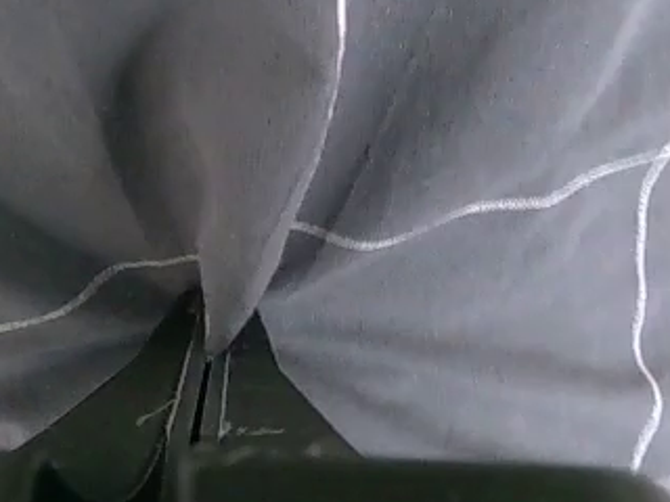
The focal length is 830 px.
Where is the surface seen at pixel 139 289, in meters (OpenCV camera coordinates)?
(-0.037, 0.007, 0.151)

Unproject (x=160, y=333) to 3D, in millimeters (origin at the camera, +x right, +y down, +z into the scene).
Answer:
(-26, 12, 119)

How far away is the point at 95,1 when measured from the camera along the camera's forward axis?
0.477 ft

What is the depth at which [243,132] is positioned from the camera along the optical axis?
0.480 ft

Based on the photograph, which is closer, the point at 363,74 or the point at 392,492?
the point at 392,492

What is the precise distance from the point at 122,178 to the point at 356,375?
66 millimetres

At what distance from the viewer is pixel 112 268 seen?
15.1cm

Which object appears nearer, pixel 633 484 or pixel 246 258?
pixel 633 484

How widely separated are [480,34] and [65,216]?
0.287 feet

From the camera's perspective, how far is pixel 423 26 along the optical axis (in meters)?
0.162

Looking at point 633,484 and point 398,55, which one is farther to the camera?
point 398,55

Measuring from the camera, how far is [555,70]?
169 mm

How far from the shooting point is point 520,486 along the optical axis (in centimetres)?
3.4

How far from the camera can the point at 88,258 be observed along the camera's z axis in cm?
15.2

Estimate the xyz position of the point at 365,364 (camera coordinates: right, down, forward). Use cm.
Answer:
(0.6, 2.4, 18.0)

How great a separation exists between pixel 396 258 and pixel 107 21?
0.076 meters

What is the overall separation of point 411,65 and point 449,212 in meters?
0.033

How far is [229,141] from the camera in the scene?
14.7 centimetres

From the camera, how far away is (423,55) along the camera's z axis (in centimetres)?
16.4

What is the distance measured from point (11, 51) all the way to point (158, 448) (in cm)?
9.7
